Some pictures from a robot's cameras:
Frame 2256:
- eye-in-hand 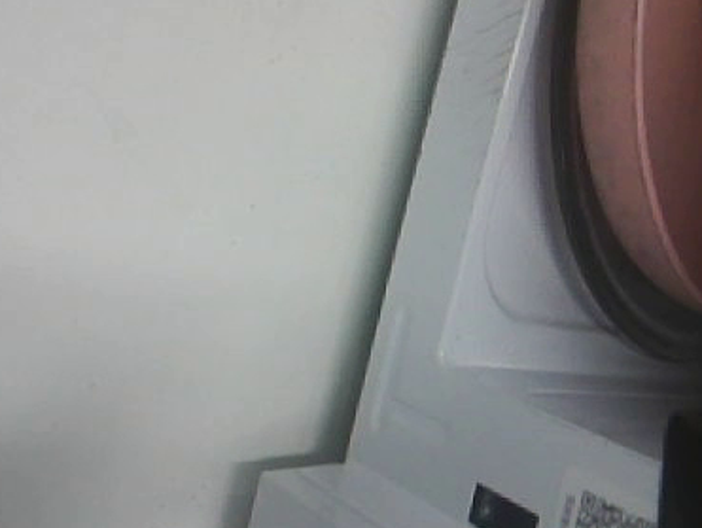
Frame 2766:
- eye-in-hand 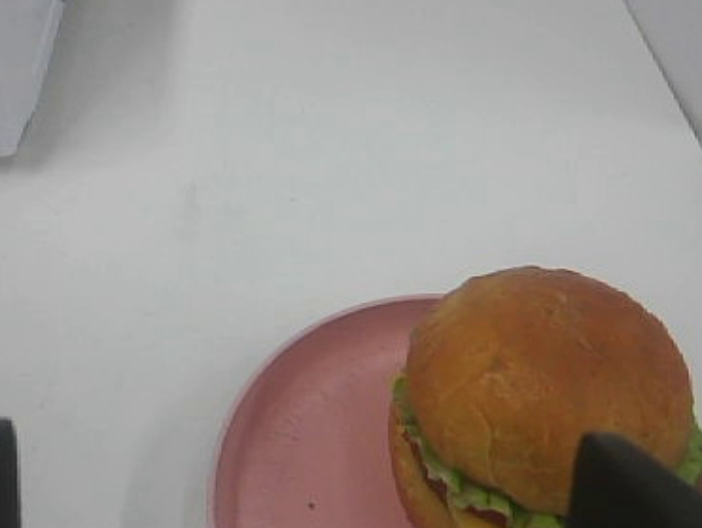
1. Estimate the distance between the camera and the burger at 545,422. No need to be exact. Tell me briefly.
Depth: 32 cm.
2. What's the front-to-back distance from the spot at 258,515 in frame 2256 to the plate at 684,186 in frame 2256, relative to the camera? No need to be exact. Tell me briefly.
Around 4 cm, I think.
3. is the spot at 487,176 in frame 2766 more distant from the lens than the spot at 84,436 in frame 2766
Yep.
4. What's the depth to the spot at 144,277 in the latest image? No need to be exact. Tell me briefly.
I'd say 47 cm.
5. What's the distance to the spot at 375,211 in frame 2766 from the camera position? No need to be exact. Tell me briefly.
The spot at 375,211 in frame 2766 sits about 52 cm away.
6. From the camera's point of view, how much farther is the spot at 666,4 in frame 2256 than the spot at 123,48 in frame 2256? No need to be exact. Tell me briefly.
The spot at 666,4 in frame 2256 sits 5 cm further back.
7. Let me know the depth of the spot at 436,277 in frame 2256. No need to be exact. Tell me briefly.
It's roughly 28 cm from the lens.
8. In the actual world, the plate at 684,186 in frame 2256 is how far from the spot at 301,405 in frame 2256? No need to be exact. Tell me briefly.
Close to 15 cm.
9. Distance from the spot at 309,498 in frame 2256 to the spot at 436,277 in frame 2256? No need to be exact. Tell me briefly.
That's roughly 7 cm.
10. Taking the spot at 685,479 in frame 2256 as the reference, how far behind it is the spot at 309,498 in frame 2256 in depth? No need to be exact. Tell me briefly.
Depth difference is 15 cm.
